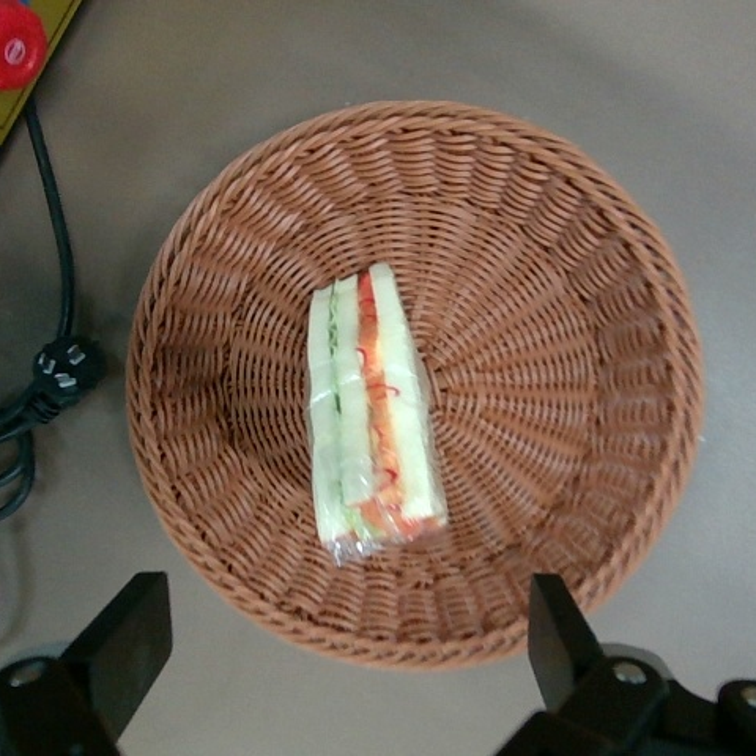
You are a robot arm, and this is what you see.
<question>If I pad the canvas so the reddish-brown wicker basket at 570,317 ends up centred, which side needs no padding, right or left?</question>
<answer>left</answer>
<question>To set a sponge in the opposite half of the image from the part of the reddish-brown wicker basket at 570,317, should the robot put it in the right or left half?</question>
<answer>left</answer>
